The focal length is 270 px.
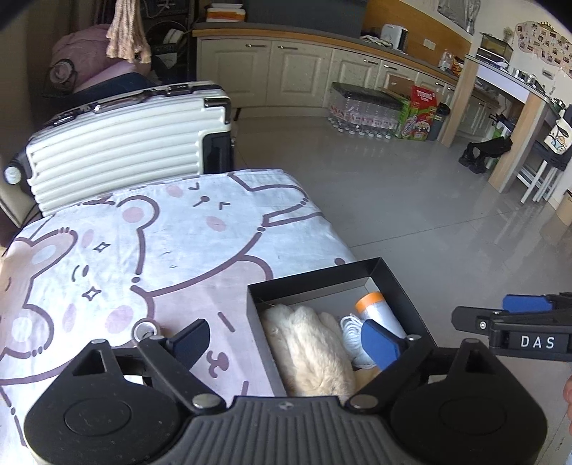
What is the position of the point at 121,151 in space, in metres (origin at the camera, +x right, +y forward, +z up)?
(-0.335, 0.438, 0.226)

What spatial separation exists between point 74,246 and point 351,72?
5.199 feet

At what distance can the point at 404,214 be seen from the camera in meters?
0.88

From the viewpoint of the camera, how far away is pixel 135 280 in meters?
0.37

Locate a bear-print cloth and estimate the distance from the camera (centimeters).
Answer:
[142, 250], 41.0 centimeters

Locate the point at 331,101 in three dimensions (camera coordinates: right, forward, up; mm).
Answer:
(265, 1303, 909)

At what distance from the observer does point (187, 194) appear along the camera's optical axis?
1.683 feet

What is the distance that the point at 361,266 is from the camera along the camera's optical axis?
372mm

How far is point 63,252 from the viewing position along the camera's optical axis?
1.253 ft

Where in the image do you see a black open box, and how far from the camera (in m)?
(315,282), 0.356 m

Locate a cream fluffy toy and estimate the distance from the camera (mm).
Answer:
[307, 339], 272 mm

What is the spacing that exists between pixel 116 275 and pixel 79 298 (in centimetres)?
7.7

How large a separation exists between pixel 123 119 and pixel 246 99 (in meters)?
1.00

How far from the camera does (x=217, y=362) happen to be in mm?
310

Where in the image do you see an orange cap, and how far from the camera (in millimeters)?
[370, 300], 355 millimeters

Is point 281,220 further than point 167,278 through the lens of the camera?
Yes

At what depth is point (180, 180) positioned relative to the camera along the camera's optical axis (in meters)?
0.53

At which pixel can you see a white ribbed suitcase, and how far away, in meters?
(121, 142), 0.426 meters

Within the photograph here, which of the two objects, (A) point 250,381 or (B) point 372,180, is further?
(B) point 372,180

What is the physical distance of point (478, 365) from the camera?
7.3cm

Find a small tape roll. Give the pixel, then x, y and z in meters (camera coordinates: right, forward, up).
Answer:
[144,328], at (-0.179, 0.300, -0.087)

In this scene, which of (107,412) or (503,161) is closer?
(107,412)

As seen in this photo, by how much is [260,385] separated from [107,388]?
267 mm
